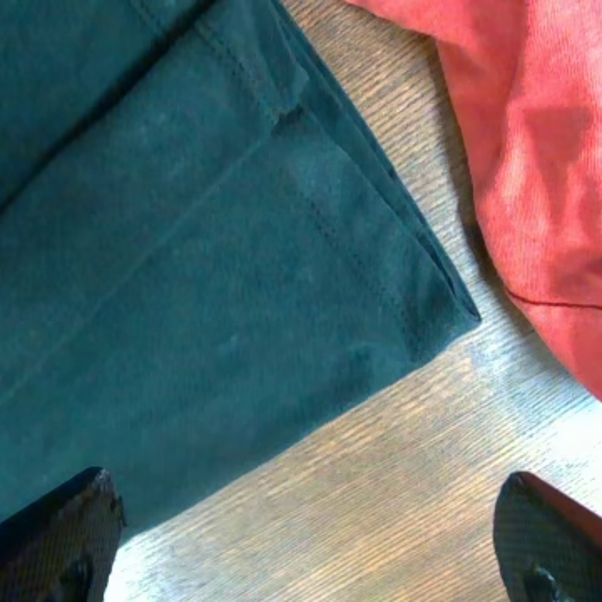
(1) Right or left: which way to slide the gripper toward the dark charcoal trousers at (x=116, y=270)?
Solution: Left.
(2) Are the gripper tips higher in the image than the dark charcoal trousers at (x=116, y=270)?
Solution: No.
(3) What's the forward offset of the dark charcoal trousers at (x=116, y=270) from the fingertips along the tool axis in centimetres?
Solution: 11.6 cm.
